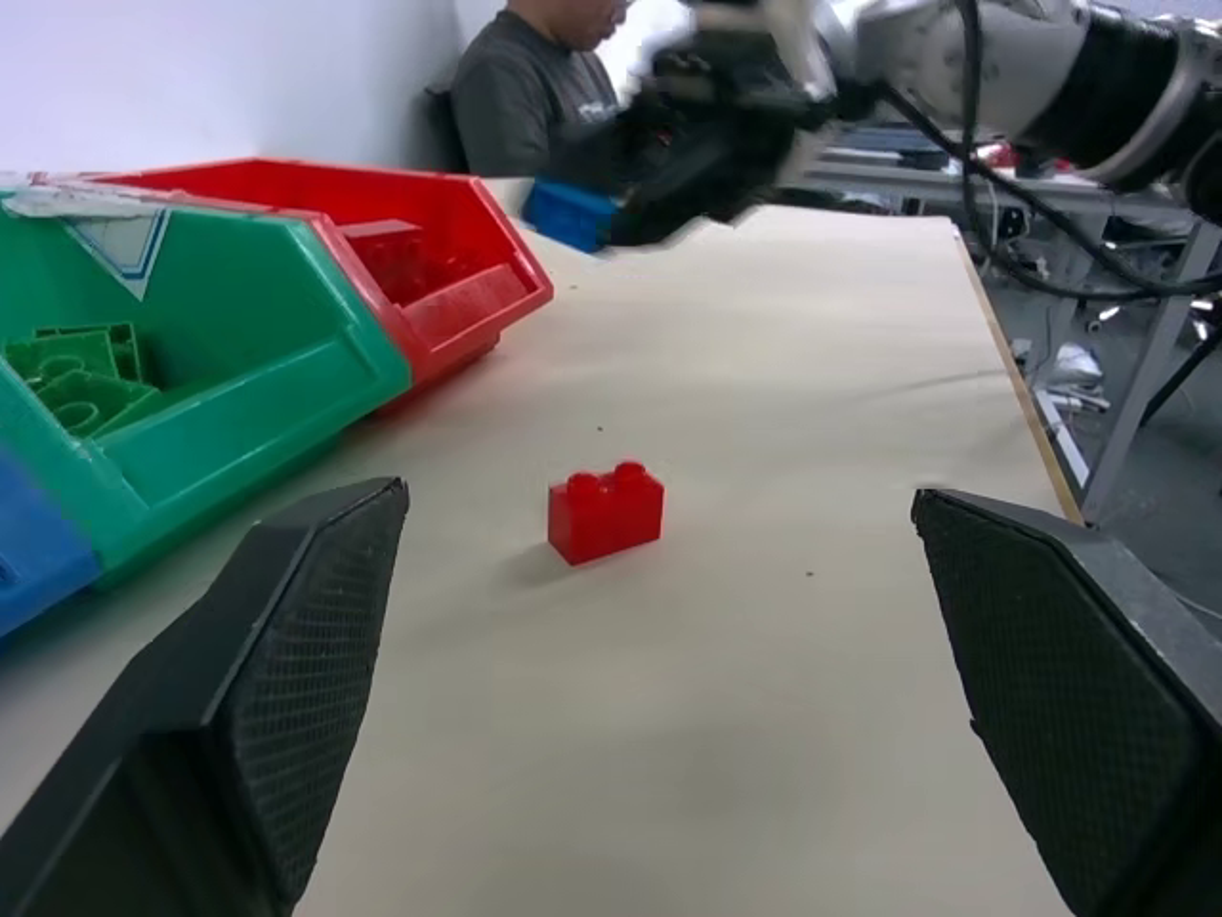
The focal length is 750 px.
<question>Which direction in the image, down or up, should the red block at x=600, y=514 be moved toward the blue block at x=566, y=214?</question>
<answer>up</answer>
<question>Assess: is the red block at x=600, y=514 too wide for a finger spread of 40 mm?</question>
<answer>No</answer>
<question>For grasp planning: is the width of the blue block at x=566, y=214 less than 50 mm?</question>
<answer>Yes</answer>
